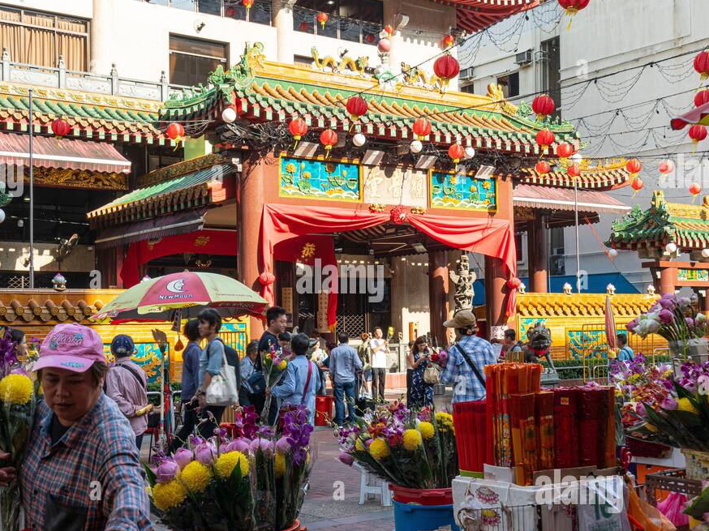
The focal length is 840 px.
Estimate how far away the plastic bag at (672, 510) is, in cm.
462.1
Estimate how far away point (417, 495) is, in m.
4.625
